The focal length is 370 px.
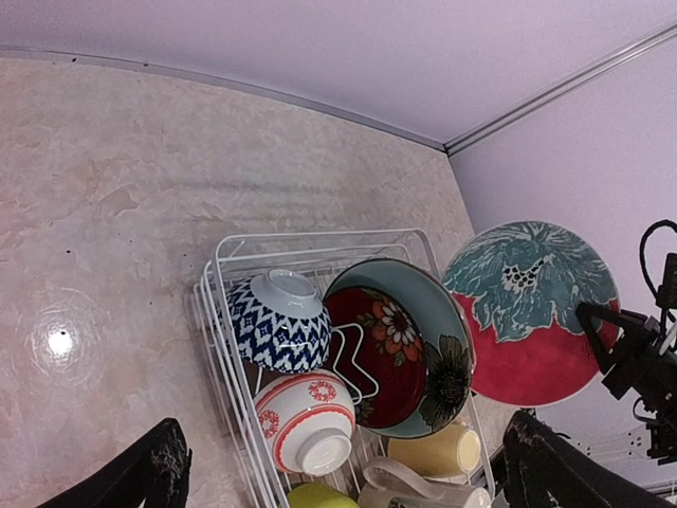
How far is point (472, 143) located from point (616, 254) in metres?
0.470

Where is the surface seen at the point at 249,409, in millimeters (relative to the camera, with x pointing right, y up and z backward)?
(-70, -119, -267)

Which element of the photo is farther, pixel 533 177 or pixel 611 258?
pixel 533 177

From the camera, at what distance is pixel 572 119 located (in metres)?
0.739

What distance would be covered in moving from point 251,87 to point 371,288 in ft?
1.225

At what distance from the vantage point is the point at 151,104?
1.315ft

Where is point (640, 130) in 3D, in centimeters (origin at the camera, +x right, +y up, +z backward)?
(68.2, 28.1, -62.0)

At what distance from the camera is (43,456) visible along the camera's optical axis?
0.216m

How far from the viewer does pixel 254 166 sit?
1.583 ft

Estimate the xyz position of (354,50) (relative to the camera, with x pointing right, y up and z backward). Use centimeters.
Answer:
(2.5, 32.5, -53.5)

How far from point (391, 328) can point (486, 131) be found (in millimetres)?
737

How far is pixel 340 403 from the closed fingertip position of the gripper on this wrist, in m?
0.230

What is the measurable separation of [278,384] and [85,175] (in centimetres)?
29.0

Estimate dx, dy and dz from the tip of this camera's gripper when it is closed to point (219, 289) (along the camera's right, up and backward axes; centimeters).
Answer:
(-9.3, 2.4, -18.0)

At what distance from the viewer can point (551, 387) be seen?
35.0 centimetres

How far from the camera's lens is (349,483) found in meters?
0.399

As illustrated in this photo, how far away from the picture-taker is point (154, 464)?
7.6cm

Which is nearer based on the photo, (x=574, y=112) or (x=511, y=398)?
(x=511, y=398)

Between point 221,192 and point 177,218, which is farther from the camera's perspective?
point 221,192

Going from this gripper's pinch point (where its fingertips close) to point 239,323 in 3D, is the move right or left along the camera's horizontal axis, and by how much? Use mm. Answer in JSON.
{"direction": "left", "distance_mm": 84}

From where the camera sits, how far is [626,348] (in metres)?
0.273

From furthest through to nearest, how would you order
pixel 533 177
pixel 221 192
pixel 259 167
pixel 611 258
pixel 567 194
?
pixel 533 177
pixel 567 194
pixel 611 258
pixel 259 167
pixel 221 192

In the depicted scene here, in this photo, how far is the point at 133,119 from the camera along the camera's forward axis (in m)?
0.379

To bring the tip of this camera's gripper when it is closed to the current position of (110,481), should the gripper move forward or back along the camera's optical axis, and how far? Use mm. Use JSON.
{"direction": "back", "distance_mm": 35}

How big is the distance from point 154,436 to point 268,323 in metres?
0.216

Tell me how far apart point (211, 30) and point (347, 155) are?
12.20 inches

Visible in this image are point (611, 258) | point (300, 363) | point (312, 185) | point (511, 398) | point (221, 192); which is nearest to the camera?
point (300, 363)
